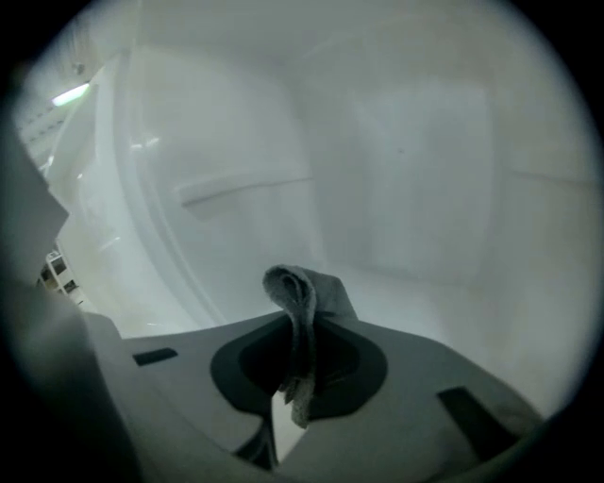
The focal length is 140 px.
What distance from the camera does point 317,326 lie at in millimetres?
81

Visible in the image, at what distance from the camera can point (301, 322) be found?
0.283 feet

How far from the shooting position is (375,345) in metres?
0.05

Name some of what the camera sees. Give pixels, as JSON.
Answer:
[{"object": "folded cloth", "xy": [305, 299]}, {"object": "white inner walls", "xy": [425, 189]}]

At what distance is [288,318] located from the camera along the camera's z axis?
0.273 feet

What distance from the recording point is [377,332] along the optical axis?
6.1 centimetres

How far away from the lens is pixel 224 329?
0.06 meters

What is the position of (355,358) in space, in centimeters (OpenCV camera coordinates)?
(2.3, 5.3, 5.1)

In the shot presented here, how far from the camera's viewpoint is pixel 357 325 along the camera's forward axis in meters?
0.07

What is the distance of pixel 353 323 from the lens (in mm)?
74
